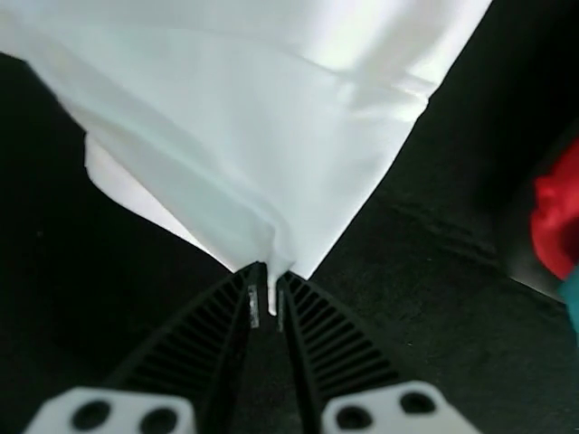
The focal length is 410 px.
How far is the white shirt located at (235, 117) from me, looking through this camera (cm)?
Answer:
18.1cm.
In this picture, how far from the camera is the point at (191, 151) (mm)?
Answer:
184mm.
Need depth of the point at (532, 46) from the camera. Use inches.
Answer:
7.0in.
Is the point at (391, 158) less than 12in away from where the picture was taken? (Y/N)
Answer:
Y.
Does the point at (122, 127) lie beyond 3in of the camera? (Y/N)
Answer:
Y.
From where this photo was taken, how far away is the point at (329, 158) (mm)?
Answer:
186mm.
